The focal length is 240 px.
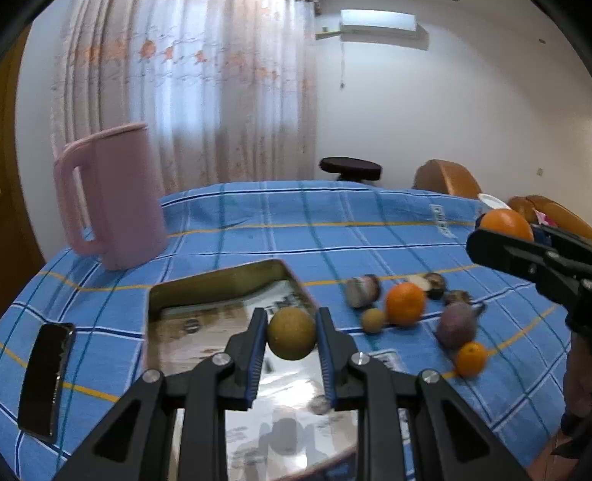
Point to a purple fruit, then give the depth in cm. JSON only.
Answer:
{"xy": [456, 324], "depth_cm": 17.6}

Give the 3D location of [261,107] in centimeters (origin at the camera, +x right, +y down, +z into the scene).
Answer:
(-24.1, -96.8, 149.2)

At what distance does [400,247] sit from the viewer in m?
0.37

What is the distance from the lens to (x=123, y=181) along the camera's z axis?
254 millimetres

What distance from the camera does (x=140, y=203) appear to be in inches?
11.30

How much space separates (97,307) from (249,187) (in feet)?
1.12

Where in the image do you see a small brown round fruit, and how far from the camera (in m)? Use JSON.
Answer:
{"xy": [291, 333], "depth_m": 0.103}

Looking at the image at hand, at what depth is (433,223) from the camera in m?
0.46

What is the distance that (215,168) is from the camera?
127.4 cm

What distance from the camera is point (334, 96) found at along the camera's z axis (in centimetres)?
220.2

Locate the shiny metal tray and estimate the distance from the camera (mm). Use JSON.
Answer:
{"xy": [222, 277], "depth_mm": 233}

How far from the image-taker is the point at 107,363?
148 millimetres

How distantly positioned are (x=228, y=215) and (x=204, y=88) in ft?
3.41

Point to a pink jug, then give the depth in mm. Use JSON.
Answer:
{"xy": [115, 197], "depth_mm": 251}

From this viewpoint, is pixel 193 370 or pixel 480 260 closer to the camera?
pixel 193 370

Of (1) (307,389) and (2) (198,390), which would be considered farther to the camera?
(1) (307,389)

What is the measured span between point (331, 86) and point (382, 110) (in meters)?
0.62

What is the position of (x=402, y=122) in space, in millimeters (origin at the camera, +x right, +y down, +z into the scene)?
(1146, -1284, 2102)

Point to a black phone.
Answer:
(46, 379)

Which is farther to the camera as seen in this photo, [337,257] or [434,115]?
[434,115]

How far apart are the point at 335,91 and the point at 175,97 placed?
1.89 metres

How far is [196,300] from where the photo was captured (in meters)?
0.23
